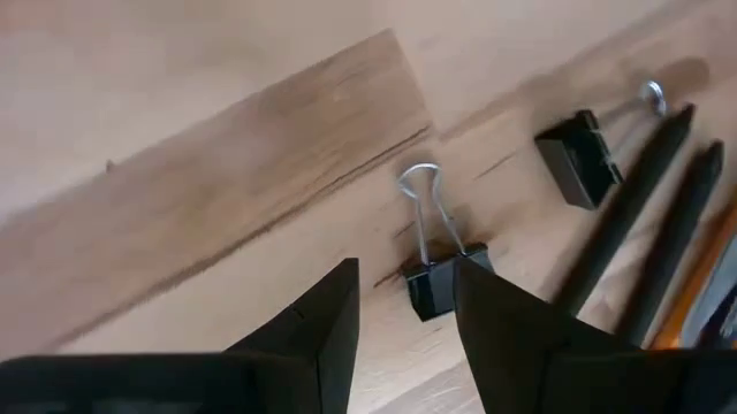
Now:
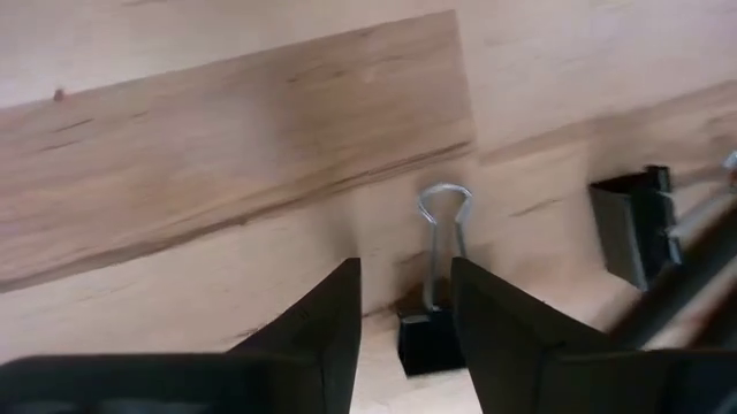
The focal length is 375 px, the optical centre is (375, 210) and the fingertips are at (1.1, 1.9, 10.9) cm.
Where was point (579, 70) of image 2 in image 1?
[502, 49]
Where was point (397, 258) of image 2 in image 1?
[393, 232]
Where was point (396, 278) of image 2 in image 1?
[396, 248]
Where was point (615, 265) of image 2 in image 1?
[572, 197]
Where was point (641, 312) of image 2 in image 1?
[604, 228]
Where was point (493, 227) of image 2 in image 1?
[464, 189]
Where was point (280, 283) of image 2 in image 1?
[306, 271]
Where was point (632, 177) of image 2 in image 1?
[567, 123]
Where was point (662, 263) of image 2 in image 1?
[608, 187]
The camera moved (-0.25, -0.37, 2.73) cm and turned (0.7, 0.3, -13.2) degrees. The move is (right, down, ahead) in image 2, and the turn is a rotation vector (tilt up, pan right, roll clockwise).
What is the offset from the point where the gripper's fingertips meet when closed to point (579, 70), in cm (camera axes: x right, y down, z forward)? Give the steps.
Same point in image 1: (502, 49)
Lens distortion: small
Without the rotation = (502, 49) rotated by (-0.7, -0.3, 13.2) degrees = (532, 87)
Parallax in x = 532 − 579 = -47 px
Pixels from centre = 532 − 375 = 157 px
Depth = (focal length × move right − pixels from centre × move ahead) / parallax = (375 × (-0.25) − 157 × 2.73) / (-47) = (-93.75 − 428.61) / (-47) = -522.36 / (-47) = 11.1 cm
Right of the camera = (x − centre x) × depth / focal length = (579 − 375) × 11.1 / 375 = 6.0 cm
Down from the camera = (y − centre y) × depth / focal length = (70 − 210) × 11.1 / 375 = -4.1 cm
From the fingertips = (right, down, depth) − fingertips = (6.0, -4.1, 11.1) − (1.1, 1.9, 10.9) = (4.9, -6.0, 0.2) cm
Would the fingertips close on that exact spot? no
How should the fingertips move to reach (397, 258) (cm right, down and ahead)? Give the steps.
Same point in image 1: (393, 232)
Lens distortion: small
Without the rotation = (393, 232) rotated by (-0.7, -0.3, 13.2) degrees = (385, 240)
Parallax in y = 240 − 258 = -18 px
Pixels from centre = 240 − 210 = 30 px
Depth = (focal length × move down − pixels from centre × move ahead) / parallax = (375 × (-0.37) − 30 × 2.73) / (-18) = (-138.75 − 81.9) / (-18) = -220.65 / (-18) = 12.3 cm
Right of the camera = (x − centre x) × depth / focal length = (397 − 375) × 12.3 / 375 = 0.7 cm
Down from the camera = (y − centre y) × depth / focal length = (258 − 210) × 12.3 / 375 = 1.6 cm
From the fingertips = (right, down, depth) − fingertips = (0.7, 1.6, 12.3) − (1.1, 1.9, 10.9) = (-0.4, -0.3, 1.4) cm
Would the fingertips close on that exact spot? maybe
